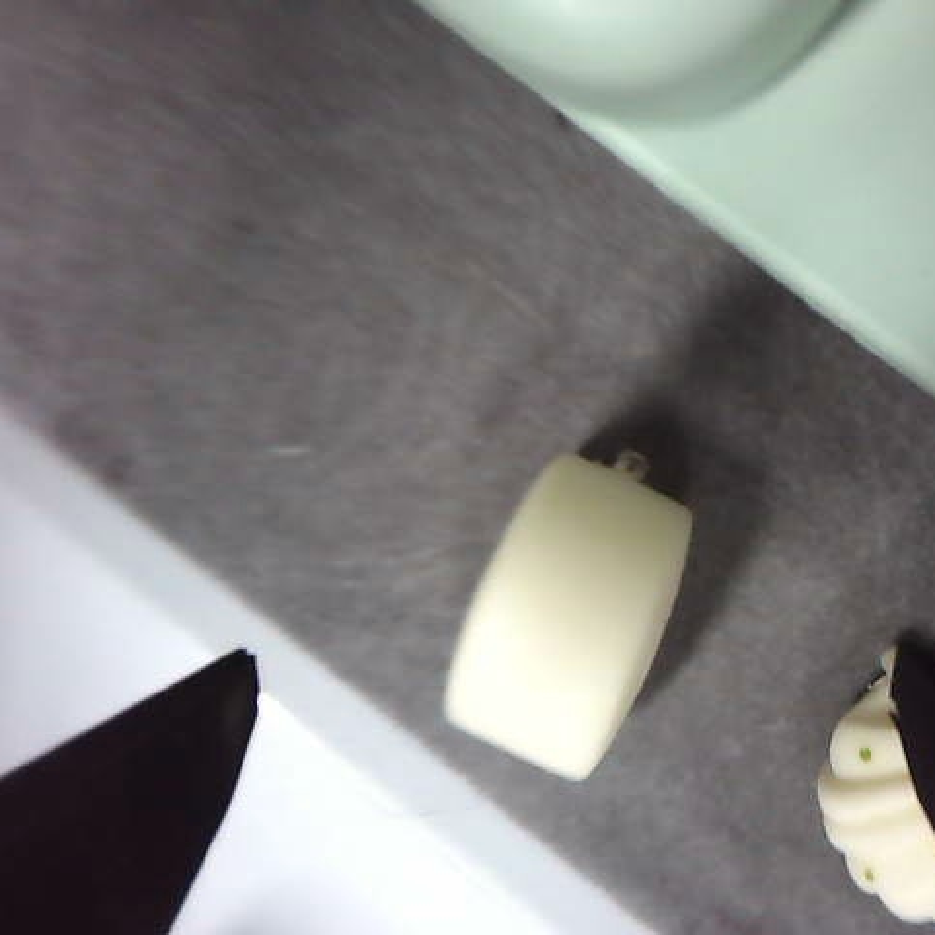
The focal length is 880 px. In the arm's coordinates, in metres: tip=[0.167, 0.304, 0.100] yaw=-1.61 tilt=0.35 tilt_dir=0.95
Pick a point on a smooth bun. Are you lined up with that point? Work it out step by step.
Smooth bun: pixel (573, 612)
Spot straight below the gripper: (641, 588)
Error right in the image ≈ -0.012 m
Error up in the image ≈ -0.004 m
Image right, in the arm's axes = (cos(yaw), sin(yaw)) = (cos(-1.61), sin(-1.61)) = (-0.039, -0.999)
Image up, in the arm's axes = (-sin(yaw), cos(yaw)) = (0.999, -0.039)
Move = error right × image right + error up × image up = -0.012 × (-0.039, -0.999) + (-0.004) × (0.999, -0.039) = (-0.004, 0.012) m
Goal = tip + move = (0.167, 0.304) + (-0.004, 0.012) = (0.163, 0.316) m
Distance to move = √((-0.004)² + 0.012²) = 0.013 m
Lined up (within 0.02 m)? 0.013 < 0.02, so yes
